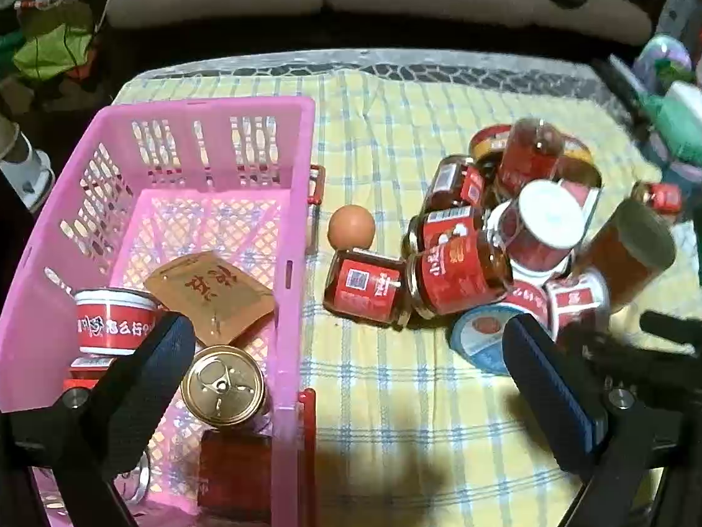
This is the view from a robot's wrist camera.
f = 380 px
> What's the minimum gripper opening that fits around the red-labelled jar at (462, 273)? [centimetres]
4.5 centimeters.
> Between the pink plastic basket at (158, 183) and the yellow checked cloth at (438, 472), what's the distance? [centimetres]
34.8 centimeters.
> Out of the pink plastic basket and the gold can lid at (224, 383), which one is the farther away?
The pink plastic basket.
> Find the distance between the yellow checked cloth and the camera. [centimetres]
20.9 centimeters.
